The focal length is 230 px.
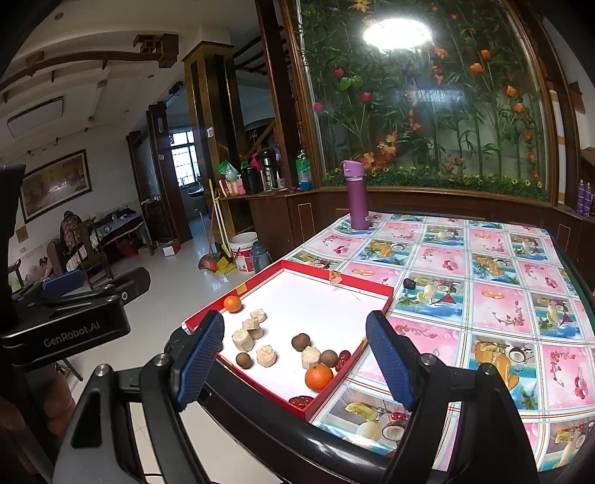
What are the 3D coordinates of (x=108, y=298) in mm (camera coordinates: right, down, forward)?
(-97, 24, 87)

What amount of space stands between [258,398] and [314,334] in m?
0.131

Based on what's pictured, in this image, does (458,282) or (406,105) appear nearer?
(458,282)

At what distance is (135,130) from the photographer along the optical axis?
135.25 inches

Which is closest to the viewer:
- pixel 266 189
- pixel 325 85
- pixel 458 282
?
pixel 458 282

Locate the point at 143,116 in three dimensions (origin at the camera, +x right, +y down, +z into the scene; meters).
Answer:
(-2.789, -2.492, 2.979)

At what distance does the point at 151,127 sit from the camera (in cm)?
278.6

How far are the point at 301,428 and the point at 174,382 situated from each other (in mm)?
192

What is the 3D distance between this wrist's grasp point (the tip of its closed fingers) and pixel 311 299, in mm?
290

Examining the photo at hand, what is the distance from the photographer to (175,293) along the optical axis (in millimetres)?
2012

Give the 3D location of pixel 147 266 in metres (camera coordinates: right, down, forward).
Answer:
(-2.099, 0.214, 2.778)

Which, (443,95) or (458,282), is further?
(443,95)

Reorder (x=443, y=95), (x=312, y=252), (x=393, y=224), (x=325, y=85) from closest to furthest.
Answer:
(x=312, y=252) → (x=393, y=224) → (x=443, y=95) → (x=325, y=85)

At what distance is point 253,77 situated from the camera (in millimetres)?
3454

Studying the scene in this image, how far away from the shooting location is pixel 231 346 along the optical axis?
322 millimetres

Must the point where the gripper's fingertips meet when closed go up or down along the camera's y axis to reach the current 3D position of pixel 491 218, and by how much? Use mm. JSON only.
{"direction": "up", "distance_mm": 237}

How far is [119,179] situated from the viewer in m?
3.575

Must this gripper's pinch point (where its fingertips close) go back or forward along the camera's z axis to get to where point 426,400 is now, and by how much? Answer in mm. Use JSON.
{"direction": "back", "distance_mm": 76}

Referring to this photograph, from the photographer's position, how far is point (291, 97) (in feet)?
5.198

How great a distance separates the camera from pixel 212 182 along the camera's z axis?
2152 millimetres

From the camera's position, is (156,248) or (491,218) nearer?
(491,218)

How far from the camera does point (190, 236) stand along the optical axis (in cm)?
362.1

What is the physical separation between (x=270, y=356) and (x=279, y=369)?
22 millimetres

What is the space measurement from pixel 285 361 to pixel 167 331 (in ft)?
5.281

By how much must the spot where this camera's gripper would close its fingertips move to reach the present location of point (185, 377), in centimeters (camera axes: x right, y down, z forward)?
(-4.1, 0.9, -6.2)

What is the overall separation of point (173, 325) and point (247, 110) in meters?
4.825

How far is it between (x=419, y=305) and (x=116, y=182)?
17.291ft
